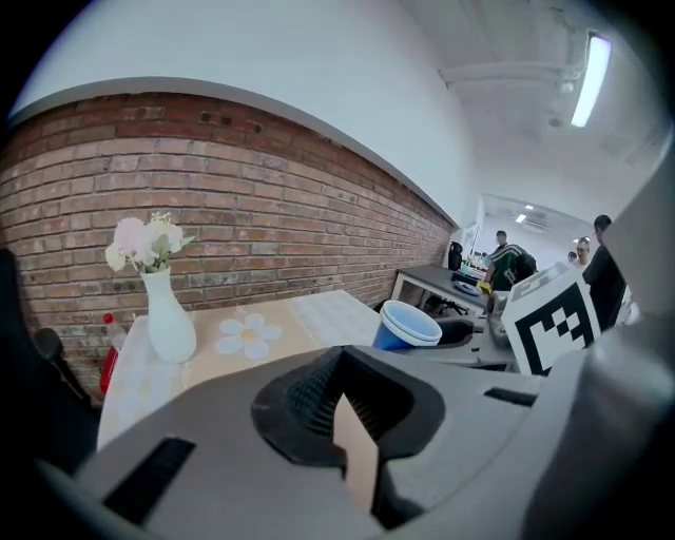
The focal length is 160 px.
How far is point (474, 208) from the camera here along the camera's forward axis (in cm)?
236.0

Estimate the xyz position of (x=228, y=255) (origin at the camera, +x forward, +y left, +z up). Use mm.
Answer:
(544, 427, 49)

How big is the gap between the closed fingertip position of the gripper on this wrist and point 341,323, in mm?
424

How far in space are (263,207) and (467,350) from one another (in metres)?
0.696

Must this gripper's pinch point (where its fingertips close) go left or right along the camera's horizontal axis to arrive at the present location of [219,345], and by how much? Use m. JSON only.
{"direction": "left", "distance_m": 0.298}

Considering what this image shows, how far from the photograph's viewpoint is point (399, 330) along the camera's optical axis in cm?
14.4

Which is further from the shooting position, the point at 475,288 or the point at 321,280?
the point at 475,288

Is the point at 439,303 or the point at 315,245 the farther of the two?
the point at 439,303

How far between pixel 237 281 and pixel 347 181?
717mm

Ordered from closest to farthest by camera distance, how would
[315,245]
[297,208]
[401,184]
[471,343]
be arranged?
1. [471,343]
2. [297,208]
3. [315,245]
4. [401,184]

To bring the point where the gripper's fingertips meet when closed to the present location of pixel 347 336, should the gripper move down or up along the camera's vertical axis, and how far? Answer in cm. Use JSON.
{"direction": "down", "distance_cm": 15.1}

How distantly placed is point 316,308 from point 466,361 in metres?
0.519

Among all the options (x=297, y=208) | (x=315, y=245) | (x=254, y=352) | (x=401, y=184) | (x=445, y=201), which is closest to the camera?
(x=254, y=352)

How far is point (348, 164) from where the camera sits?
2.453 ft

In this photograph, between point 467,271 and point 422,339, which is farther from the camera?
point 467,271

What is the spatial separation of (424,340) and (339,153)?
0.855 meters

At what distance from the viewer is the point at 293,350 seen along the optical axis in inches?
14.38

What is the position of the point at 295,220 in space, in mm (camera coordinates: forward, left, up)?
(682, 192, 212)

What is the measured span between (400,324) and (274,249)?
2.079 ft

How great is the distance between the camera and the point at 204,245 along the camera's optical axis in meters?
0.475

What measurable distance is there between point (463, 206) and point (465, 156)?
2.386 ft

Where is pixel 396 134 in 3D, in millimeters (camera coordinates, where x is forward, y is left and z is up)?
(701, -316, 743)

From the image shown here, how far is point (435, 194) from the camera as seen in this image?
3.982 ft

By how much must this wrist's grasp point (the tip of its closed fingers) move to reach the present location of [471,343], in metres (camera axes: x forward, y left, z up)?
(0.003, -0.114, -0.016)

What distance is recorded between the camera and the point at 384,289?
140.2 centimetres

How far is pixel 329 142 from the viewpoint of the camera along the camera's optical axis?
64.1cm

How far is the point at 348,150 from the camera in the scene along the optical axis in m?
0.717
